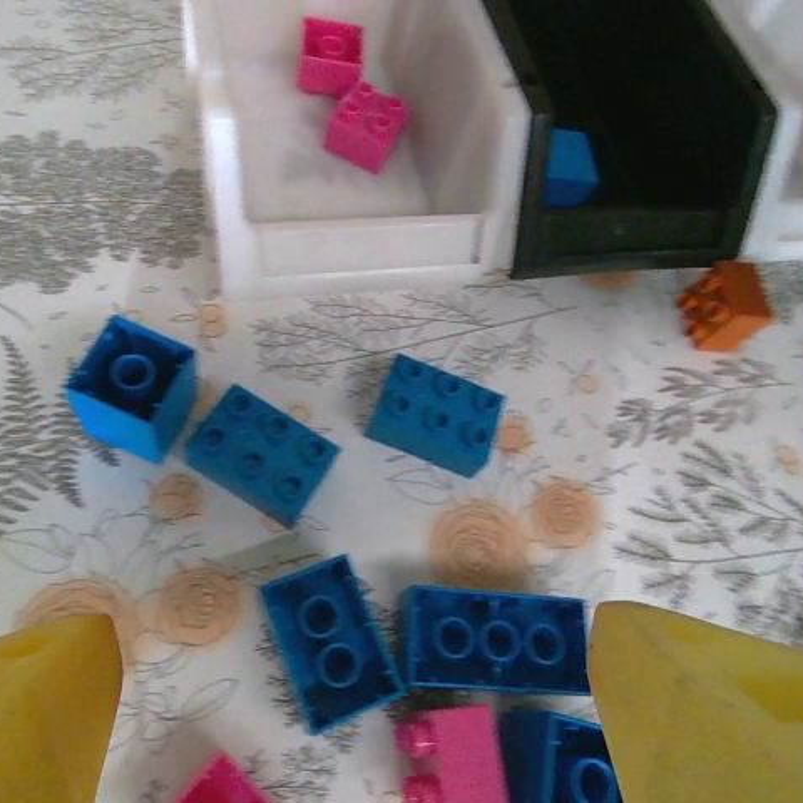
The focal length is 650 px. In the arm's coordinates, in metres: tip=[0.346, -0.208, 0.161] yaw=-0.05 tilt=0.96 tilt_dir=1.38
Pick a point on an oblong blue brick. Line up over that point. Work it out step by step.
Oblong blue brick: at (496, 639)
Going straight down, the gripper lands at: (269, 704)
Error right in the image ≈ 0.074 m
Error up in the image ≈ 0.020 m
Image right, in the arm's axes = (cos(yaw), sin(yaw)) = (cos(-0.05), sin(-0.05)) = (0.999, -0.050)
Image up, in the arm's axes = (-sin(yaw), cos(yaw)) = (0.050, 0.999)
Move = error right × image right + error up × image up = 0.074 × (0.999, -0.050) + 0.020 × (0.050, 0.999) = (0.075, 0.016) m
Goal = tip + move = (0.346, -0.208) + (0.075, 0.016) = (0.421, -0.192) m
Length of the move = √(0.075² + 0.016²) = 0.077 m
Already lined up (within 0.02 m)? 0.077 ≥ 0.02, so no
